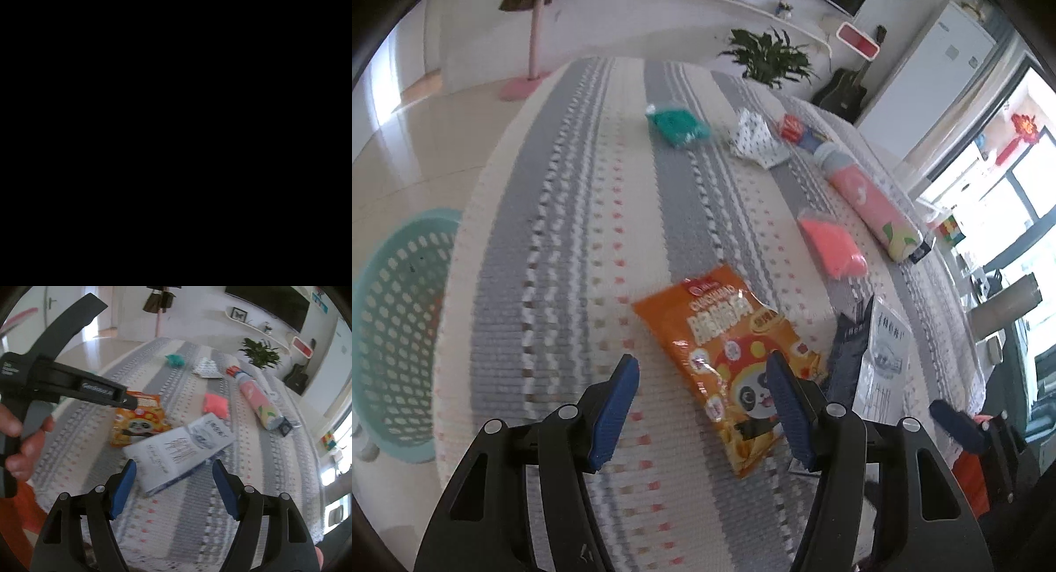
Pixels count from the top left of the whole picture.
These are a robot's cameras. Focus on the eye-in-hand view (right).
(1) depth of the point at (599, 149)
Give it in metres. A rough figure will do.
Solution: The estimated depth of the point at (599, 149) from the camera is 0.19 m.
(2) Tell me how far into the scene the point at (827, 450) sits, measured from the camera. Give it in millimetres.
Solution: Relative to the camera, the point at (827, 450) sits at a depth of 61 mm.
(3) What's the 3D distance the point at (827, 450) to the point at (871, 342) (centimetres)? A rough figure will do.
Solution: The point at (827, 450) and the point at (871, 342) sit about 11 cm from each other.
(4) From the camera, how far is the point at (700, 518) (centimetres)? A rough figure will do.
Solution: From the lens, the point at (700, 518) is about 10 cm away.
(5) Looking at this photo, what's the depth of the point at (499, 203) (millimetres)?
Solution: Looking through the camera, the point at (499, 203) is about 143 mm away.
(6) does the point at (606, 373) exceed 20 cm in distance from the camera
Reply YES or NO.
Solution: NO
